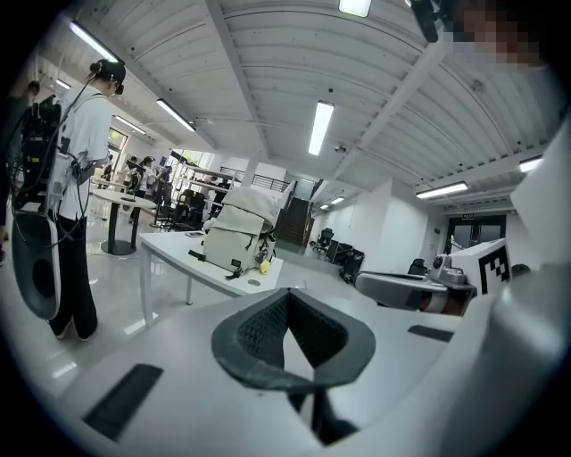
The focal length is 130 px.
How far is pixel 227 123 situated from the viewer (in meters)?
2.54

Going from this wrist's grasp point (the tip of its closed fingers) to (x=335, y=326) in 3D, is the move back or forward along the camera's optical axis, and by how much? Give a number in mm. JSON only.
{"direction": "back", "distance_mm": 51}

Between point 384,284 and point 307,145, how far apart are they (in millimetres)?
3316

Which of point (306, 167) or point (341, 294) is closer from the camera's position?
point (341, 294)

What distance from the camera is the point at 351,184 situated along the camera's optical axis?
12.355 feet

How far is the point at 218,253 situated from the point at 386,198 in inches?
147.81

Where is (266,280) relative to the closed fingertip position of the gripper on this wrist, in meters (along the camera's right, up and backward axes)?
(-0.109, -0.216, -0.503)

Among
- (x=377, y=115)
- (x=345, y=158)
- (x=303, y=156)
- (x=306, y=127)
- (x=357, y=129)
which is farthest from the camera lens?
(x=303, y=156)

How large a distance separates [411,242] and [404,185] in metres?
1.50

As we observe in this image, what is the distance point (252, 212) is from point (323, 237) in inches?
167.95

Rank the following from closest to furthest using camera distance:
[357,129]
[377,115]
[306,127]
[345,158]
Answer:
[377,115], [357,129], [306,127], [345,158]

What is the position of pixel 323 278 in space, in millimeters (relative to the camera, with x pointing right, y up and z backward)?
(924, -1380, -3274)

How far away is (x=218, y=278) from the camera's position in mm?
491

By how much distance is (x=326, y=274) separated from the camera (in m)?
3.61

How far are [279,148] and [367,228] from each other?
128.27 inches

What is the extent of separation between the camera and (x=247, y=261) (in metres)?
0.59

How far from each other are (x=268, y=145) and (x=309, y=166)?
4.209 feet

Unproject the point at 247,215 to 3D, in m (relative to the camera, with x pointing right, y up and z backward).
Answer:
(-0.196, 0.044, -0.647)

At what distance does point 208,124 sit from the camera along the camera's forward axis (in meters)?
2.64

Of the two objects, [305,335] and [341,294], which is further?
[341,294]

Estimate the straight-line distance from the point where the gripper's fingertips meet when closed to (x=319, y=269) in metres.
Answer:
4.12

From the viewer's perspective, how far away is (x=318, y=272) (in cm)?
361.6

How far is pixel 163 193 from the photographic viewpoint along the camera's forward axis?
2626 mm

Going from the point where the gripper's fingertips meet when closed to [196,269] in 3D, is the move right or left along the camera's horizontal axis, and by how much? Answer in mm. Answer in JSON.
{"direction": "left", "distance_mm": 389}

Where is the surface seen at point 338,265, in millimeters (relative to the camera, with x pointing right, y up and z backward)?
(1575, -1268, -3918)

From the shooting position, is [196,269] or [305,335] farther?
[196,269]

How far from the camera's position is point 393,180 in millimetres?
2811
